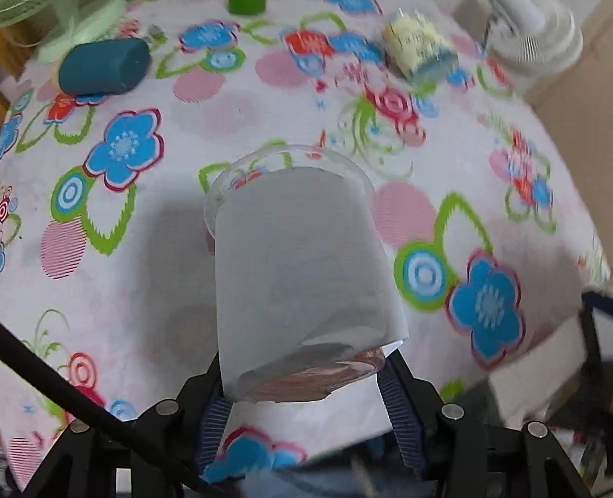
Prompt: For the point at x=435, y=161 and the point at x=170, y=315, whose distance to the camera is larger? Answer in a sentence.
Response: Comparing the point at x=170, y=315 and the point at x=435, y=161, the more distant object is the point at x=435, y=161.

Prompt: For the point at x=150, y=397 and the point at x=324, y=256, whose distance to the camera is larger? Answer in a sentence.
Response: Comparing the point at x=324, y=256 and the point at x=150, y=397, the more distant object is the point at x=150, y=397.

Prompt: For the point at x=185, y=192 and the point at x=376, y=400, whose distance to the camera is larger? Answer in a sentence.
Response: Comparing the point at x=376, y=400 and the point at x=185, y=192, the more distant object is the point at x=185, y=192.

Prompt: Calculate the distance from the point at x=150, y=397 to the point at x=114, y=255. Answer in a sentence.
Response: The vector from the point at x=150, y=397 to the point at x=114, y=255 has a length of 4.4 inches.

